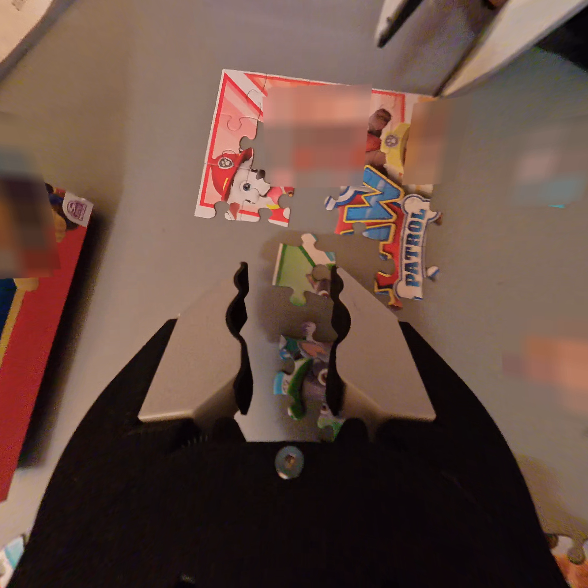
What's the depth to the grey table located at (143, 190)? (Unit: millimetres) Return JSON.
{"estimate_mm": 177}
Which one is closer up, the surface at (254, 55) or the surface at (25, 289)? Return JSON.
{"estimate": "surface at (25, 289)"}
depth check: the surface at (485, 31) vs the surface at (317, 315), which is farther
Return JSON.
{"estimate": "surface at (317, 315)"}
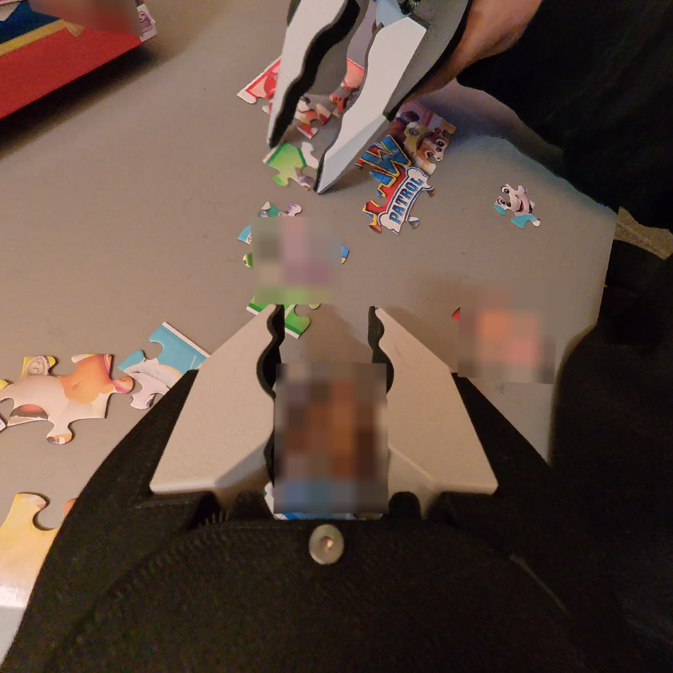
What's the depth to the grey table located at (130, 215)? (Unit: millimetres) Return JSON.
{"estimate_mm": 183}
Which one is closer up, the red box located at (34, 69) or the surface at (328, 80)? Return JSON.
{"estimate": "red box located at (34, 69)"}
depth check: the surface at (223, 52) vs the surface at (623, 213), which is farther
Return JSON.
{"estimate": "surface at (623, 213)"}
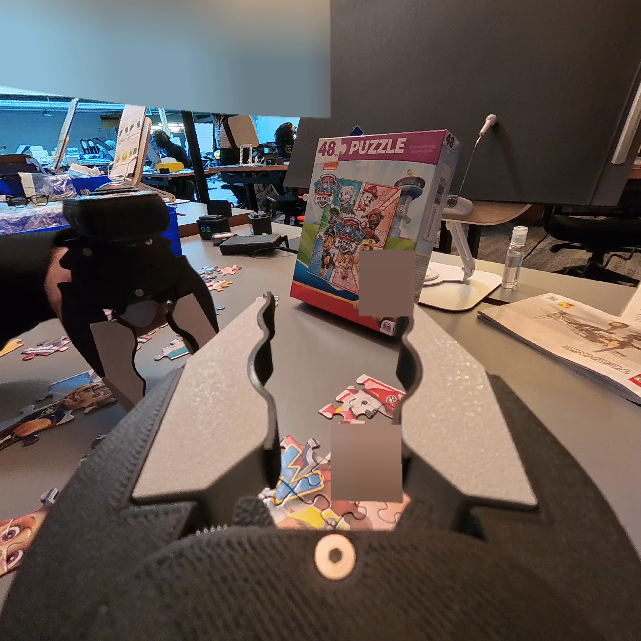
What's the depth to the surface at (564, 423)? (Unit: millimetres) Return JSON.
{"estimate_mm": 252}
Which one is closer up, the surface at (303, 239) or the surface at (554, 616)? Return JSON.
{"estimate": "surface at (554, 616)"}
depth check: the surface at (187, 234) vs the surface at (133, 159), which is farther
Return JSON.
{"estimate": "surface at (133, 159)"}
